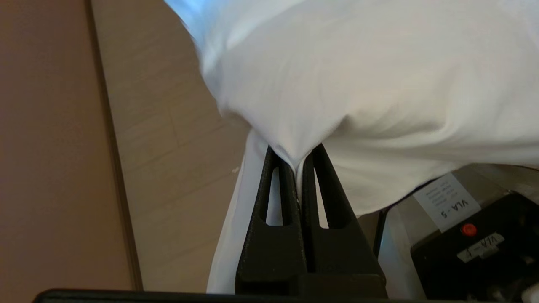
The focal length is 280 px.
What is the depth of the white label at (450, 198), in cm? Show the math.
Real span ≈ 10.6 cm
Opposite edges: (429, 216), (464, 188)
Span in the image = √((464 - 429)² + (216 - 188)²) = 45 px
Distance from the camera = focal length · real span / span in the image = 280 · 10.6 / 45 = 66.0 cm
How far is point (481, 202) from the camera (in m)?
0.624
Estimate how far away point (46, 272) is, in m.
0.690
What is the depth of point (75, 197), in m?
0.877
